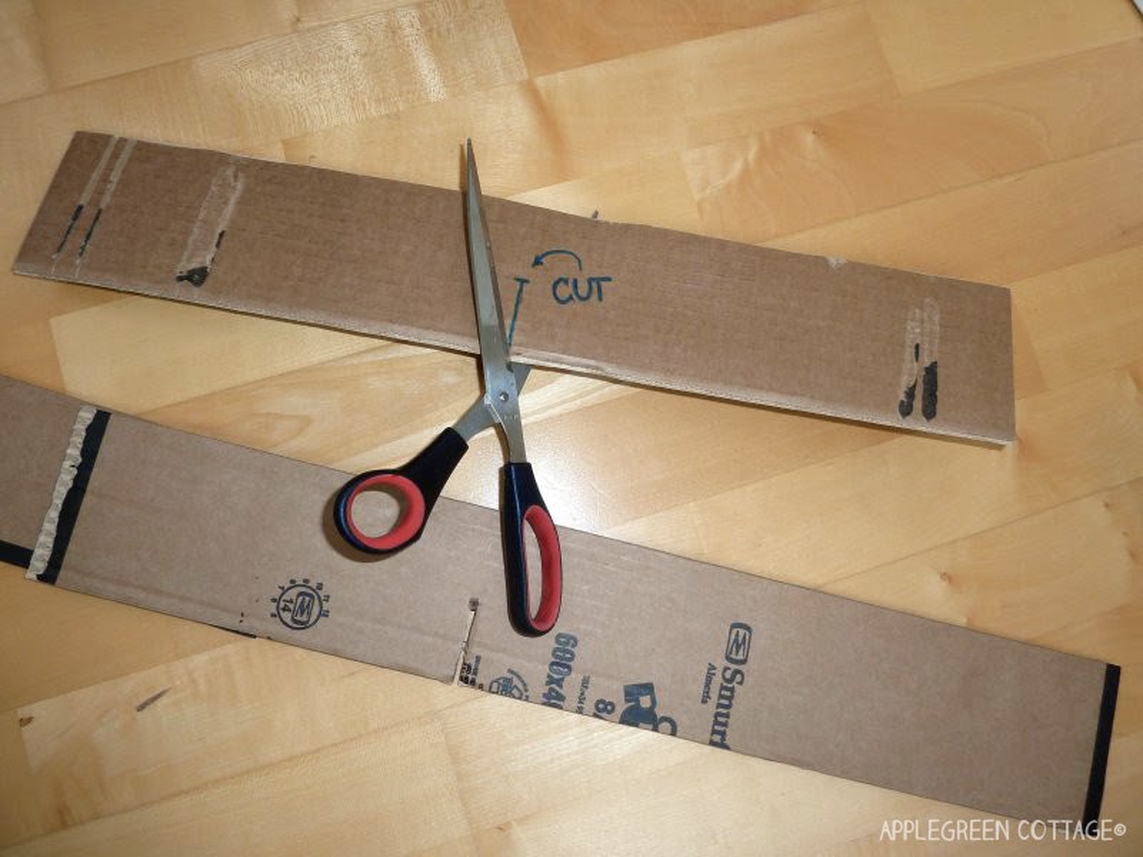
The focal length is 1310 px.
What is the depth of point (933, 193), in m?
0.634
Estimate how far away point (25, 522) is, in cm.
56.8
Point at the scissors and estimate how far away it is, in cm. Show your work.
Location: (453, 449)
Edge pixels: (470, 140), (522, 633)
Apparent size = √((522 − 470)² + (633 − 140)²) = 496 px
True size ≈ 20.9 cm
Depth = focal length × true size / apparent size = 1310 × 20.9 / 496 = 55.2 cm
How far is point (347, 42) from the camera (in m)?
0.635
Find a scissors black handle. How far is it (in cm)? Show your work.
Location: (516, 552)
Edge pixels: (519, 463), (539, 636)
Apparent size = √((539 − 519)² + (636 − 463)²) = 174 px
True size ≈ 7.3 cm
Depth = focal length × true size / apparent size = 1310 × 7.3 / 174 = 55.0 cm
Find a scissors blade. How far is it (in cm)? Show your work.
Location: (490, 320)
Edge pixels: (467, 143), (513, 460)
Apparent size = √((513 − 467)² + (460 − 143)²) = 320 px
True size ≈ 13.8 cm
Depth = focal length × true size / apparent size = 1310 × 13.8 / 320 = 56.5 cm
